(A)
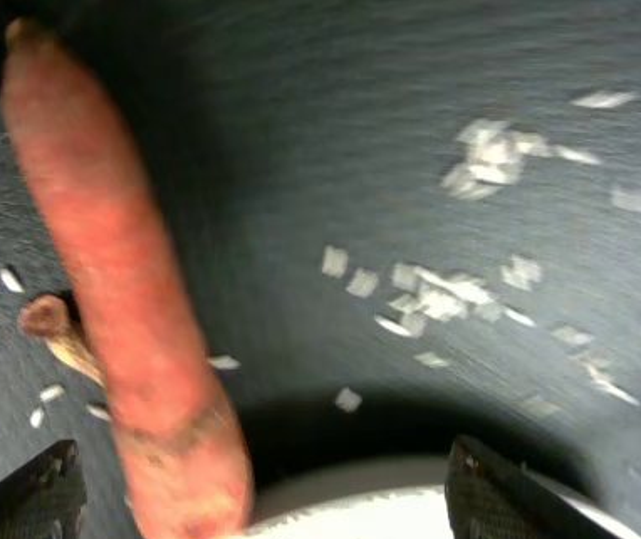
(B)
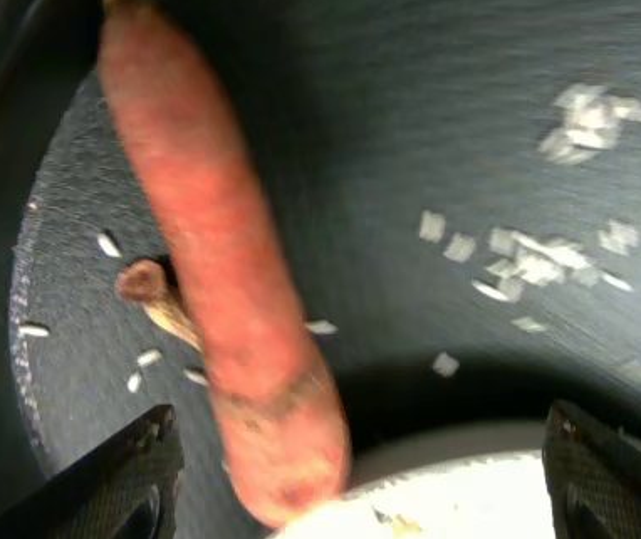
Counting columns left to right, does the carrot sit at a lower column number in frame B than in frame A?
no
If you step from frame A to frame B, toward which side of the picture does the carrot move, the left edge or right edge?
right edge
